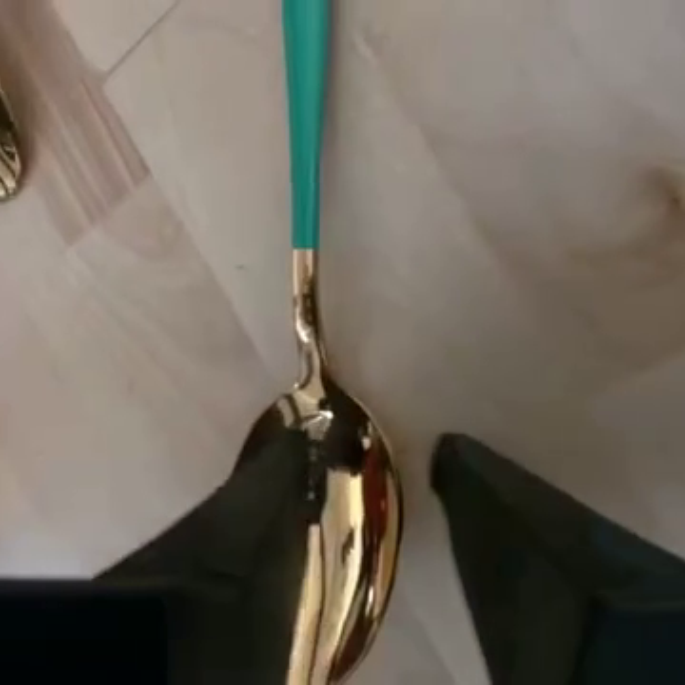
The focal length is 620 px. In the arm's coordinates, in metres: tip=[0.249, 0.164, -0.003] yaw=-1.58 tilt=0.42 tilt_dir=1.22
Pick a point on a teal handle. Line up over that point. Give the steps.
Teal handle: pixel (307, 162)
Going straight down, the gripper lands at: (379, 449)
Gap right in the image ≈ -0.015 m
Gap up in the image ≈ 0.049 m
Image right, in the arm's axes = (cos(yaw), sin(yaw)) = (cos(-1.58), sin(-1.58)) = (-0.009, -1.000)
Image up, in the arm's axes = (-sin(yaw), cos(yaw)) = (1.000, -0.009)
Move = gap right × image right + gap up × image up = -0.015 × (-0.009, -1.000) + 0.049 × (1.000, -0.009) = (0.049, 0.015) m
Target = tip + move = (0.249, 0.164) + (0.049, 0.015) = (0.298, 0.179) m
Distance to move = √(0.049² + 0.015²) = 0.051 m
Lined up before moving (within 0.02 m)? 0.051 ≥ 0.02, so no
